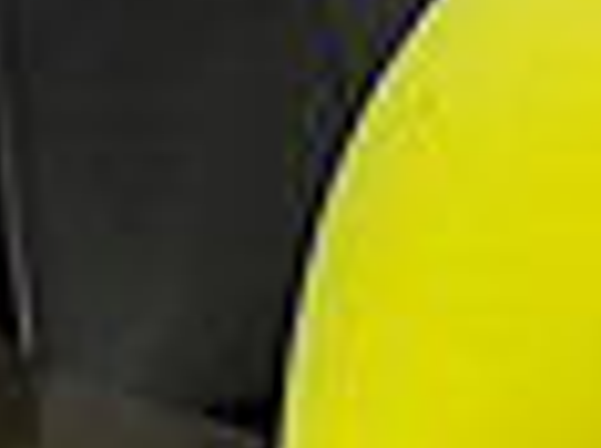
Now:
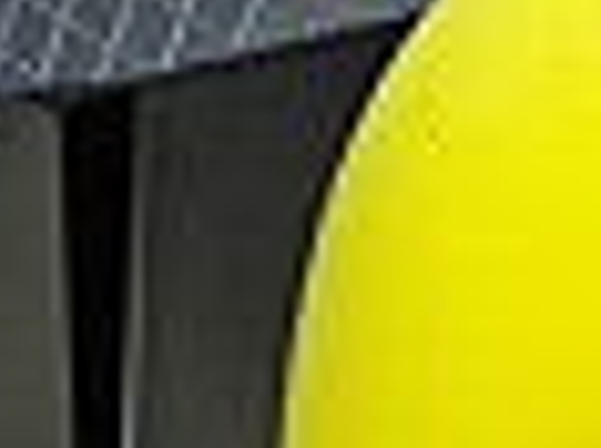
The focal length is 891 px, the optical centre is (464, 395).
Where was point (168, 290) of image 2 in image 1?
[44, 161]
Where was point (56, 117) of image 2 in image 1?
out of view
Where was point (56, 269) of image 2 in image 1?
out of view
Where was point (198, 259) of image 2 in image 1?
[70, 123]
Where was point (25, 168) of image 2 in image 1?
out of view
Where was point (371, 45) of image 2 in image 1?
out of view
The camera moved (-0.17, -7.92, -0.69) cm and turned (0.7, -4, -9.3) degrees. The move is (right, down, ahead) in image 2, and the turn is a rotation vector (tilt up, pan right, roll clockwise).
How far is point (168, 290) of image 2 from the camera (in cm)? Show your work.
In image 1: (44, 161)
Lens distortion: small
Without the rotation = (44, 161) rotated by (-0.7, 4, 9.3) degrees = (159, 121)
Shift in y = 121 - 290 = -169 px
Pixels from centre = 121 - 395 = -274 px
Depth = (focal length * move down - pixels from centre * move ahead) / shift = (891 * (-7.92) - (-274) * (-0.69)) / (-169) = (-7056.72 - 189.06) / (-169) = -7245.78 / (-169) = 42.9 cm
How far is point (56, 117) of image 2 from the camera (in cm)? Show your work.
In image 1: out of view, so can't triangulate
Depth: about 40.5 cm
